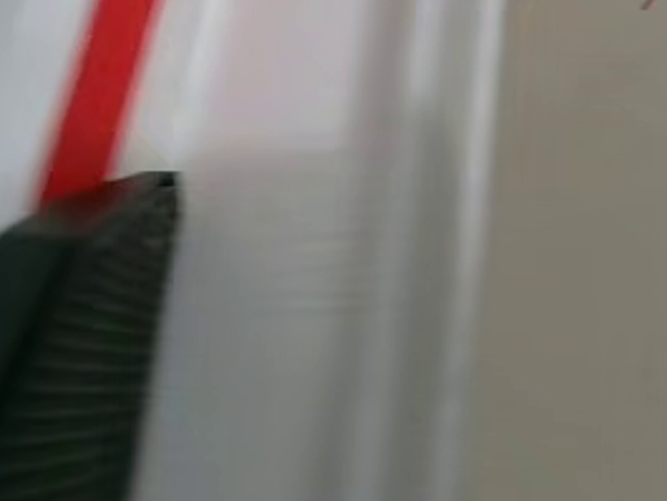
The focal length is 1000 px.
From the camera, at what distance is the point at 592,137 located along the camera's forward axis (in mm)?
104

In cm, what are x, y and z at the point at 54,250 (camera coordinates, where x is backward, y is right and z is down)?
(-7.5, -2.0, 0.0)

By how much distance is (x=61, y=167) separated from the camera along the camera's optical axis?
106 millimetres

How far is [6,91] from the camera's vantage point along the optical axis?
0.380 ft

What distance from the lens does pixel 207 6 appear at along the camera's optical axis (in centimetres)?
11.8

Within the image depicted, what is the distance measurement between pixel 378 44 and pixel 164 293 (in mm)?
36

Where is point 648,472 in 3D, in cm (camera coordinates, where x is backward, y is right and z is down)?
(-9.3, 2.9, 2.0)

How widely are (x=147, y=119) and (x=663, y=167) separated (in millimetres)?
56

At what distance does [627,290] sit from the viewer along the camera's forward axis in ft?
0.323

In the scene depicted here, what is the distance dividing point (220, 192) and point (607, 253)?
4.1 centimetres

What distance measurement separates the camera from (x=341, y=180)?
103 mm

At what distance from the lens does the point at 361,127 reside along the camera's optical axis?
4.16 inches

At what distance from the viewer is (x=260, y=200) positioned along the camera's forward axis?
4.09 inches

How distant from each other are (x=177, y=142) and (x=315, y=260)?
0.023 meters

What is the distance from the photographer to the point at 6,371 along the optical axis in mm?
66

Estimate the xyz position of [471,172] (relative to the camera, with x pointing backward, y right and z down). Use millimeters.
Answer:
(-102, 14, -8)

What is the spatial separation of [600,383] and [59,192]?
0.058m

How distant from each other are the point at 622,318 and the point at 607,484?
0.052 feet
